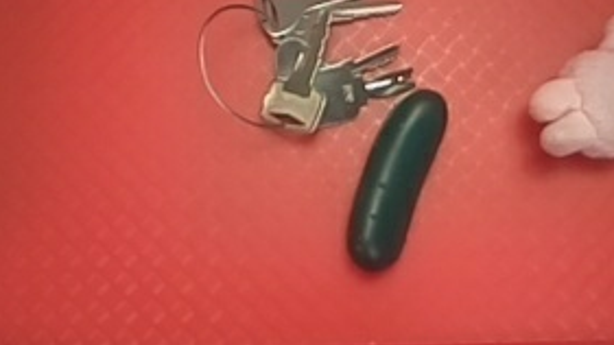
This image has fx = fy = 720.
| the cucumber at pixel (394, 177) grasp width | 1 in |
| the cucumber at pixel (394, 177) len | 3 in |
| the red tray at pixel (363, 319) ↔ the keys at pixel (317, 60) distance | 4 in |
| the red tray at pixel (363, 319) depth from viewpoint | 11 in |
